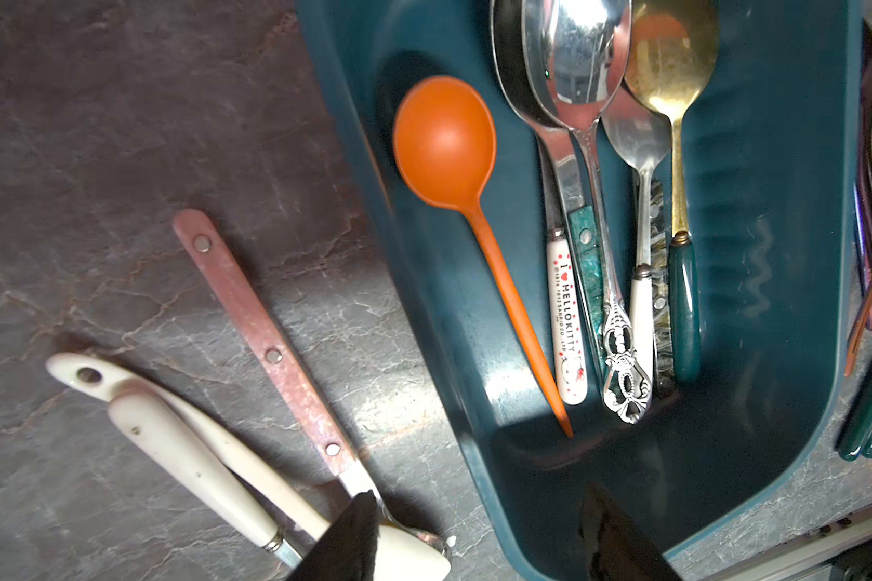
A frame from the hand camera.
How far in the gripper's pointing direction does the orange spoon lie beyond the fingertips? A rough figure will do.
About 8 centimeters, forward only.

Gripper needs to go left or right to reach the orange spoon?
I'd say left.

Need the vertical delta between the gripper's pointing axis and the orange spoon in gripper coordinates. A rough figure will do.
Jog 8 centimeters up.

